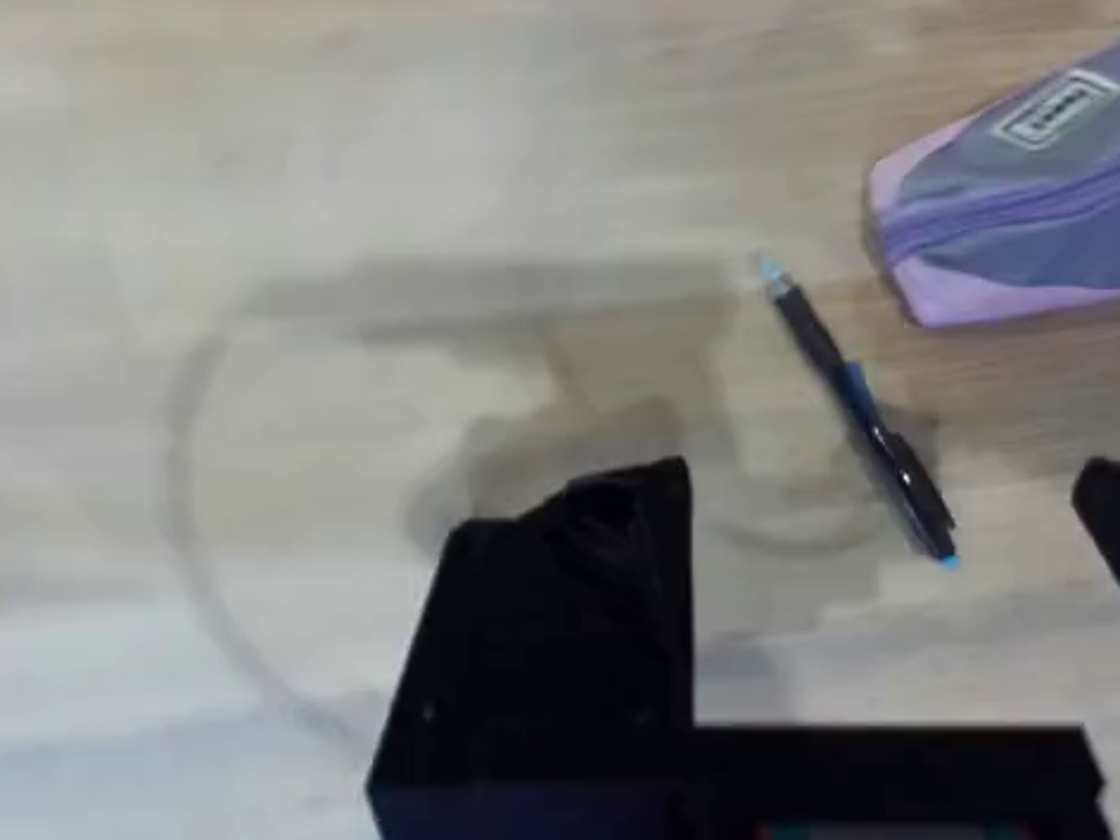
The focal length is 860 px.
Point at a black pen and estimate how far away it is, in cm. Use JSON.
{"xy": [898, 463], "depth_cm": 34.7}
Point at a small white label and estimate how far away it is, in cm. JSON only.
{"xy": [1078, 96], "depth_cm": 29.8}
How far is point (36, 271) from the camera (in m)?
0.293
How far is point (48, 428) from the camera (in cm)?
29.7
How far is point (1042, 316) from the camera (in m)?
0.361
